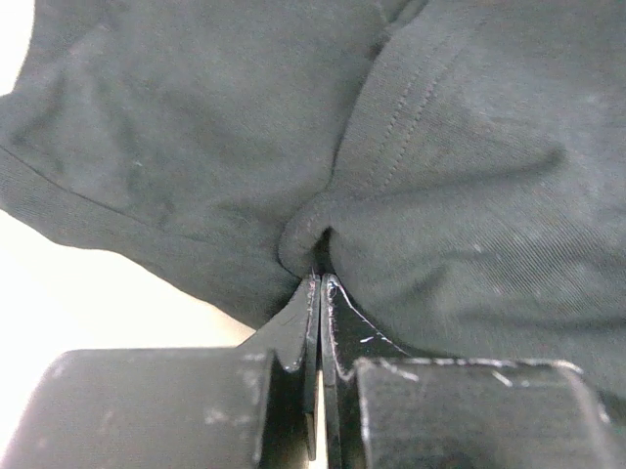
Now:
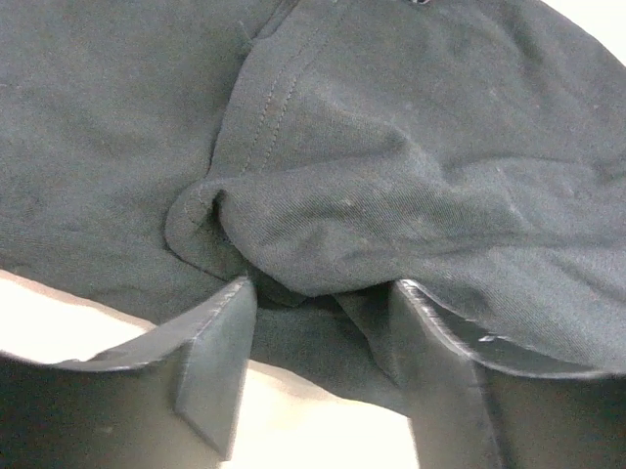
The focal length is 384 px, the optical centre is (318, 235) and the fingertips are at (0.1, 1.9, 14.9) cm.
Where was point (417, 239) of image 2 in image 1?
[577, 298]
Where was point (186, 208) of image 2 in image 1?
[297, 235]
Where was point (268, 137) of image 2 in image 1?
[395, 149]
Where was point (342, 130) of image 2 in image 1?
[488, 146]
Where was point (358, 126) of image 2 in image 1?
[510, 142]
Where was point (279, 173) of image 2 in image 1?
[400, 200]
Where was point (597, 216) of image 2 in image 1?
out of view
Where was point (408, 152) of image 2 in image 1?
[577, 177]
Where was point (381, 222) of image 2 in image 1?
[523, 271]
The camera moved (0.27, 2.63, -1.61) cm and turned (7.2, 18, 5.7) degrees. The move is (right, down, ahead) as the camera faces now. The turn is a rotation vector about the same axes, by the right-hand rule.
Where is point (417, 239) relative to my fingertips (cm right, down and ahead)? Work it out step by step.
Same point in image 1: (577, 298)
Lens distortion: small
Without the rotation = (577, 298) rotated by (-7.2, -18, -5.7) degrees = (438, 319)
Parallax in y = 319 − 239 = 80 px
Pixels from centre = 319 − 235 = 84 px
Depth = (focal length × move down − pixels from centre × move ahead) / parallax = (384 × 2.63 − 84 × (-1.61)) / 80 = (1009.92 − (-135.24)) / 80 = 1145.16 / 80 = 14.3 cm
Right of the camera = (x − centre x) × depth / focal length = (417 − 318) × 14.3 / 384 = 3.7 cm
Down from the camera = (y − centre y) × depth / focal length = (239 − 235) × 14.3 / 384 = 0.1 cm
Offset = (right, down, depth) − fingertips = (3.7, 0.1, 14.3) − (0.1, 1.9, 14.9) = (3.6, -1.8, -0.6) cm
Would the fingertips close on that exact spot? maybe
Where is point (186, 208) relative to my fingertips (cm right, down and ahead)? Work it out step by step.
Same point in image 1: (297, 235)
Lens distortion: small
Without the rotation = (297, 235) rotated by (-7.2, -18, -5.7) degrees = (172, 294)
Parallax in y = 294 − 208 = 86 px
Pixels from centre = 294 − 235 = 59 px
Depth = (focal length × move down − pixels from centre × move ahead) / parallax = (384 × 2.63 − 59 × (-1.61)) / 86 = (1009.92 − (-94.99)) / 86 = 1104.91 / 86 = 12.8 cm
Right of the camera = (x − centre x) × depth / focal length = (186 − 318) × 12.8 / 384 = -4.4 cm
Down from the camera = (y − centre y) × depth / focal length = (208 − 235) × 12.8 / 384 = -0.9 cm
Offset = (right, down, depth) − fingertips = (-4.4, -0.9, 12.8) − (0.1, 1.9, 14.9) = (-4.5, -2.8, -2.1) cm
Would the fingertips close on that exact spot? no
